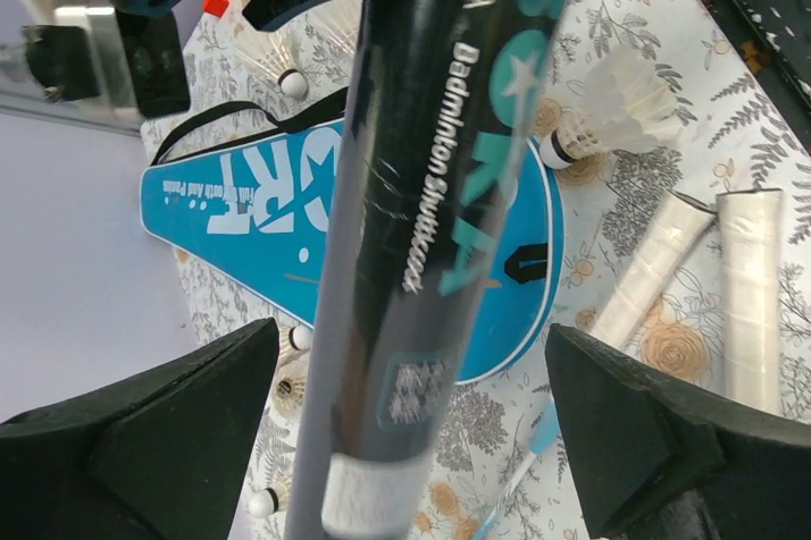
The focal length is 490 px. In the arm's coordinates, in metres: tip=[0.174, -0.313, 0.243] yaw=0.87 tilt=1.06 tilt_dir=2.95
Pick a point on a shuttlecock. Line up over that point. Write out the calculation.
Shuttlecock: pixel (624, 118)
Going straight down, the gripper lands at: (626, 307)
Error right in the picture ~ 0.005 m
Error up in the picture ~ 0.112 m
Picture right, in the arm's axes = (cos(yaw), sin(yaw)) = (cos(0.87), sin(0.87)) = (0.645, 0.764)
Picture up, in the arm's axes = (-sin(yaw), cos(yaw)) = (-0.764, 0.645)
Move = error right * picture right + error up * picture up = 0.005 * (0.645, 0.764) + 0.112 * (-0.764, 0.645) = (-0.082, 0.076) m
Target = tip + move = (0.174, -0.313) + (-0.082, 0.076) = (0.092, -0.237) m
Distance to move = sqrt((-0.082)**2 + 0.076**2) = 0.112 m
Lined up already (within 0.02 m)? 0.112 >= 0.02, so no
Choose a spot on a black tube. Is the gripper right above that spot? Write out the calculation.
Black tube: pixel (449, 61)
Going straight down, the gripper lands at: (626, 307)
Error right in the picture ~ 0.011 m, after correcting for the viewing angle (in raw pixels, the point is left of the landing spot)
Error up in the picture ~ 0.084 m
Picture right, in the arm's axes = (cos(yaw), sin(yaw)) = (cos(0.87), sin(0.87)) = (0.645, 0.764)
Picture up, in the arm's axes = (-sin(yaw), cos(yaw)) = (-0.764, 0.645)
Move = error right * picture right + error up * picture up = 0.011 * (0.645, 0.764) + 0.084 * (-0.764, 0.645) = (-0.057, 0.063) m
Target = tip + move = (0.174, -0.313) + (-0.057, 0.063) = (0.117, -0.250) m
Distance to move = sqrt((-0.057)**2 + 0.063**2) = 0.085 m
Lined up (within 0.02 m)? 0.085 >= 0.02, so no
